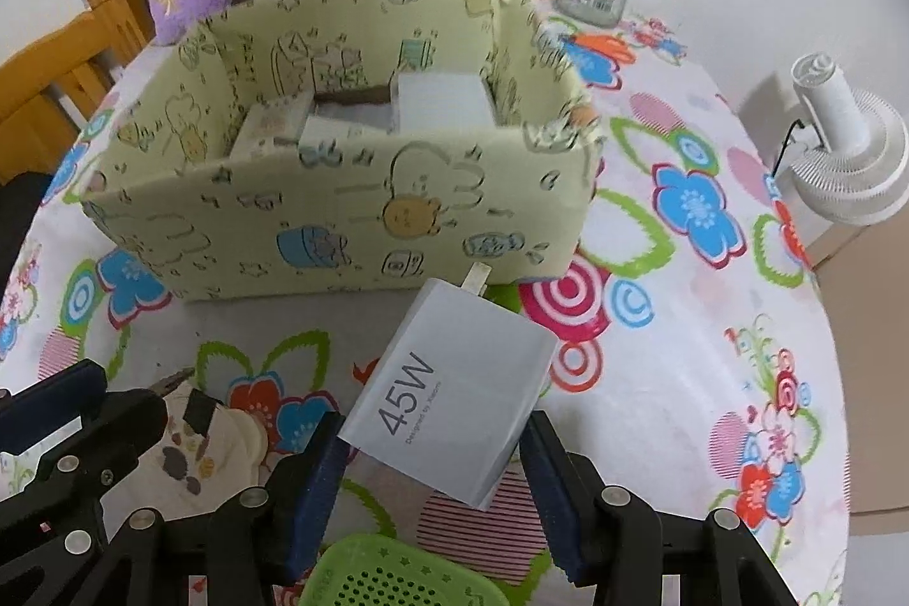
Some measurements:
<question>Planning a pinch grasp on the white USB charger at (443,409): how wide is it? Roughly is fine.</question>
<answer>about 41 millimetres</answer>
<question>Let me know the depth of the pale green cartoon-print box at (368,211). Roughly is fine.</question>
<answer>about 126 millimetres</answer>
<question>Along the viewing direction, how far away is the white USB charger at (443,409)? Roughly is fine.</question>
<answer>about 99 millimetres</answer>
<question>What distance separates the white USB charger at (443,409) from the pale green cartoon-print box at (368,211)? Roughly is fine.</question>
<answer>about 69 millimetres</answer>
